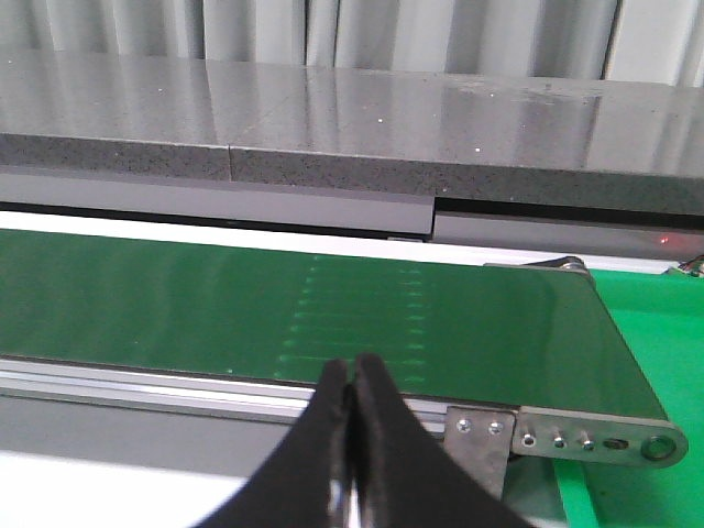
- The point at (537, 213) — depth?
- Around 59.0 cm.
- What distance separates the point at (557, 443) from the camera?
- Around 27.2 cm.
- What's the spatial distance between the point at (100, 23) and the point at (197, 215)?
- Around 78.4 cm.
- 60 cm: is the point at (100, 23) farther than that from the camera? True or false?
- True.
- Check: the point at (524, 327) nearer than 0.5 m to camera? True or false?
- True.
